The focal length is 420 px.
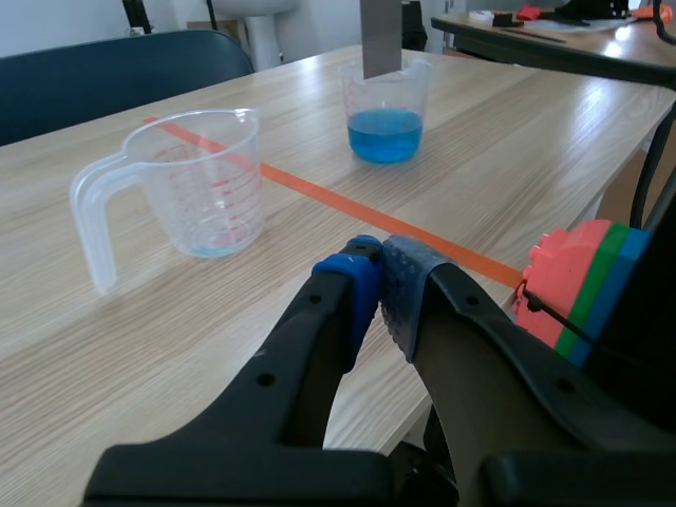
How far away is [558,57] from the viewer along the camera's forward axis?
76.4 cm

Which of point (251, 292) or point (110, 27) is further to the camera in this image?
point (110, 27)

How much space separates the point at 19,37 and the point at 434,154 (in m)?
1.942

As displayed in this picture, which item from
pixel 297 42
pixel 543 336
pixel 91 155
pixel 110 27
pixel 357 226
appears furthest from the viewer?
pixel 297 42

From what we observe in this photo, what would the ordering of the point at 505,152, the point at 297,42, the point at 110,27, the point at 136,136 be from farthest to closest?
the point at 297,42, the point at 110,27, the point at 505,152, the point at 136,136

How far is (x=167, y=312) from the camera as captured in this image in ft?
0.877

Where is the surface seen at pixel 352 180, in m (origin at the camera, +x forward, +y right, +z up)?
(0.399, 0.010, 0.078)

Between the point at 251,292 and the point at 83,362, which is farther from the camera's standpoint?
the point at 251,292

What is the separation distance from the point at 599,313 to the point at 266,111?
474 millimetres

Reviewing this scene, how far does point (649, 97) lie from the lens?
0.558 metres

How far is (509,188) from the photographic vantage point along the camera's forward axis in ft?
1.237

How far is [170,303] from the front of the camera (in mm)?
274

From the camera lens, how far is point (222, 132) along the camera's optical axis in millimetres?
314

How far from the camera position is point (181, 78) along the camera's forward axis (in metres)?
0.678

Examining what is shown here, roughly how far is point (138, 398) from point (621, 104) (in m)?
0.642

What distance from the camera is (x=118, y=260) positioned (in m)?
0.313

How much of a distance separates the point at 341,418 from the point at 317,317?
13.4 cm

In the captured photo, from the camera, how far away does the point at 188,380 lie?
0.739ft

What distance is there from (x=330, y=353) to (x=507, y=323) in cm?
3.8

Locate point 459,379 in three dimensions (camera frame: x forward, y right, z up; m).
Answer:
(0.091, 0.026, -0.026)

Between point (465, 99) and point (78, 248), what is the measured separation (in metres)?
0.502

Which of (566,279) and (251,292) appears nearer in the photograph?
(566,279)

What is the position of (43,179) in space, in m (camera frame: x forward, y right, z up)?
(0.428, -0.310, 0.086)
